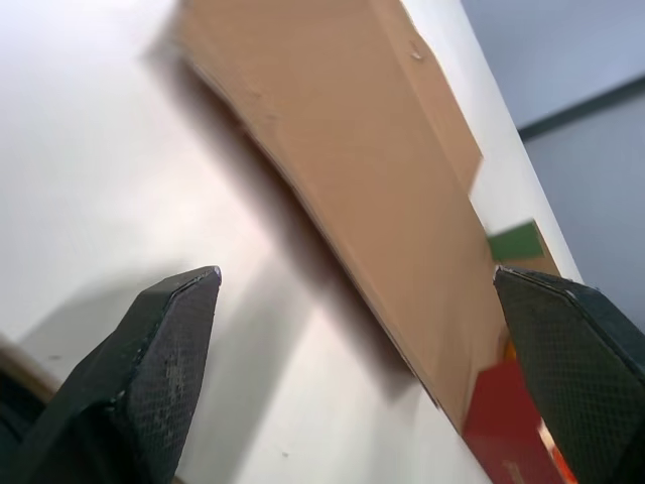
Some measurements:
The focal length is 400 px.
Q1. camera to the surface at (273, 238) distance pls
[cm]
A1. About 14.8 centimetres

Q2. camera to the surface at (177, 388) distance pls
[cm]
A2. About 7.2 centimetres

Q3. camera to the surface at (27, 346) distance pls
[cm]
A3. About 8.4 centimetres

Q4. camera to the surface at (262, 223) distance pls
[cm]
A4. About 14.6 centimetres

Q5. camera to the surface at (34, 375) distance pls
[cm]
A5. About 8.3 centimetres

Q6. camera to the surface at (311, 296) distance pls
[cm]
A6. About 15.6 centimetres

